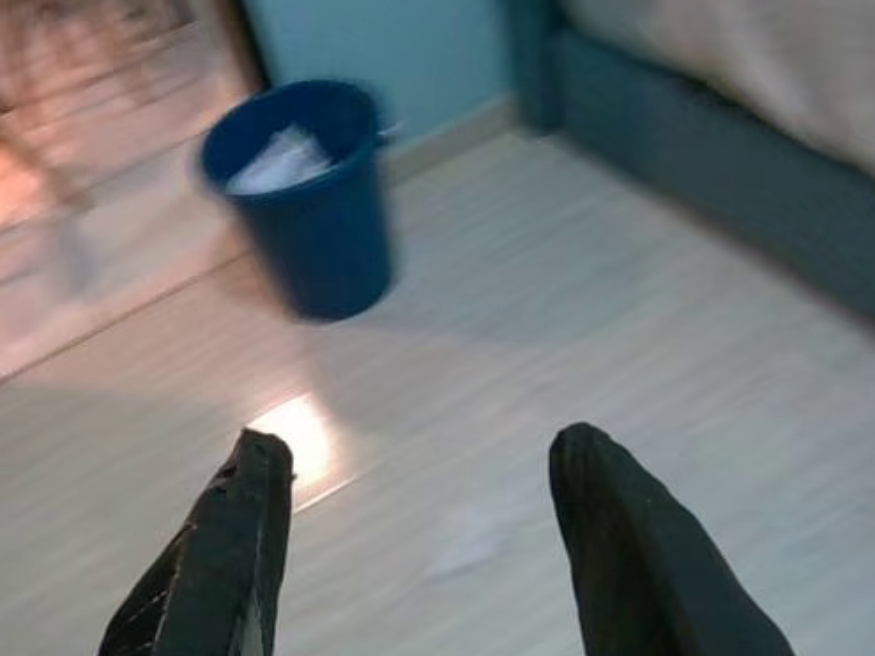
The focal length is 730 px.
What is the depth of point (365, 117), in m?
1.073
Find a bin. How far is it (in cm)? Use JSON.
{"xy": [317, 230], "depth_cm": 102.4}
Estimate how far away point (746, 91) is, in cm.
87.6
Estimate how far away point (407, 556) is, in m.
0.912
